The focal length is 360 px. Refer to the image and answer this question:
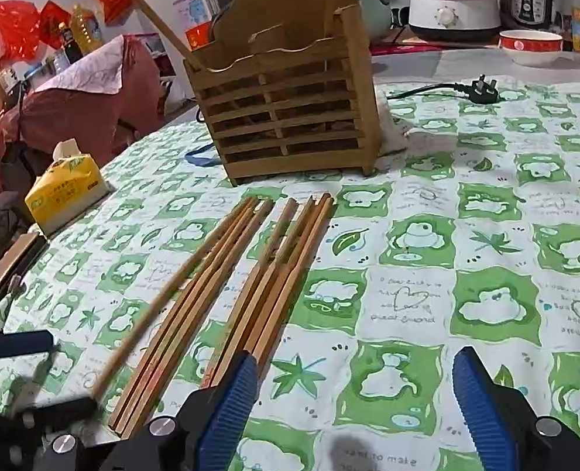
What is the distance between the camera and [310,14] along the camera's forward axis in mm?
273

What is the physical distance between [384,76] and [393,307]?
0.529 meters

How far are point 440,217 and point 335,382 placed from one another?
0.419ft

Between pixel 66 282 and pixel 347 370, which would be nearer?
pixel 347 370

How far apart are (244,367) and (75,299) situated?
25.0cm

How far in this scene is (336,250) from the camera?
0.223 metres

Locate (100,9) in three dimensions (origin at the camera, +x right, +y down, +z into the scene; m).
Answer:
(-1.633, -1.826, 2.206)

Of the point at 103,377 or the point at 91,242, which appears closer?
the point at 103,377

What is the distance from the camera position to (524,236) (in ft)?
0.587

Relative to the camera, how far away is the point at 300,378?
0.159m

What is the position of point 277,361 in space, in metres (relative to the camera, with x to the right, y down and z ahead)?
(-0.008, 0.062, 0.171)

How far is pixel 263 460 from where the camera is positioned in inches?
5.15

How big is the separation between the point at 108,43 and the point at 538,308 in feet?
6.970

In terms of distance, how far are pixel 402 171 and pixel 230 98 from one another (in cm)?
15.7

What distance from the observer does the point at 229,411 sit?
0.090 metres

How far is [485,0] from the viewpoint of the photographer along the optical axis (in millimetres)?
597

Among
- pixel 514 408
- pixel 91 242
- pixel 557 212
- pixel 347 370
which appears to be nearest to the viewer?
pixel 514 408

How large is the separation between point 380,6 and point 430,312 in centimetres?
84.1

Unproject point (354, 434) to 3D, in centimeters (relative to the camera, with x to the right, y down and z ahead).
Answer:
(2.4, 8.0, 12.8)

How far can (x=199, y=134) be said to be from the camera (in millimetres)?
547

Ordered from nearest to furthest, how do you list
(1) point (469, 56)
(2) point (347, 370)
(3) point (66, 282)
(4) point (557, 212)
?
(2) point (347, 370) → (4) point (557, 212) → (3) point (66, 282) → (1) point (469, 56)

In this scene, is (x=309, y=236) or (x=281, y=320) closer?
(x=281, y=320)

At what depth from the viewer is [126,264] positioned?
0.295 meters
